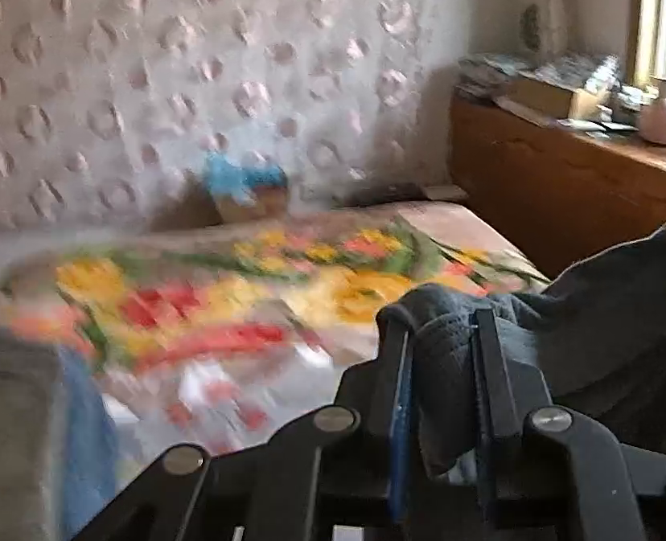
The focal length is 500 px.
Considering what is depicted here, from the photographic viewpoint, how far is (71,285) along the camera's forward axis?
1183mm

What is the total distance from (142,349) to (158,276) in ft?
1.001

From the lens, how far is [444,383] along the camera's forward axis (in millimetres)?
113

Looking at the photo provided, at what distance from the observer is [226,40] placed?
1.810 metres

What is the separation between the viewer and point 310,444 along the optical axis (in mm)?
81

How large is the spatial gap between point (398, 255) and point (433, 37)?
1249mm

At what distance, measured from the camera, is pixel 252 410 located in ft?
1.608

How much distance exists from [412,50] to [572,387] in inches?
84.64

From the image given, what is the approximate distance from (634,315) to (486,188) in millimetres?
2071

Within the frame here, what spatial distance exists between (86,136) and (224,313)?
1189mm

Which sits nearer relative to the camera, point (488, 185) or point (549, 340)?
point (549, 340)

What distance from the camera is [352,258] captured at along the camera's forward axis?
1.347 meters

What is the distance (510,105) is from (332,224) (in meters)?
0.958

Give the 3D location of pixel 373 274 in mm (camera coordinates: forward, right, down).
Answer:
(1267, 104, 10)

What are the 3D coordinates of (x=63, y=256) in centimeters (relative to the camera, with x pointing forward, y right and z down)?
(130.7, -80.5, -0.9)

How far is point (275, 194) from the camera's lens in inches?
77.21

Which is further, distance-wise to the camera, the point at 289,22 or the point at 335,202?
the point at 335,202

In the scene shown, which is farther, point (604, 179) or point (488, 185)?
point (488, 185)

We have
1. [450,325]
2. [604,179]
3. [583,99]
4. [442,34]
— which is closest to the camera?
[450,325]

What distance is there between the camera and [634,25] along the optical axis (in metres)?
1.514

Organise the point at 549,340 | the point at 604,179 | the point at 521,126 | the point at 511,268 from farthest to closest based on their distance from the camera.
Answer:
the point at 521,126, the point at 604,179, the point at 511,268, the point at 549,340

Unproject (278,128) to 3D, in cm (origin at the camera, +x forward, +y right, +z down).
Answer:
(204.4, -24.5, -59.4)

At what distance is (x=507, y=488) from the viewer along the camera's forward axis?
72 millimetres
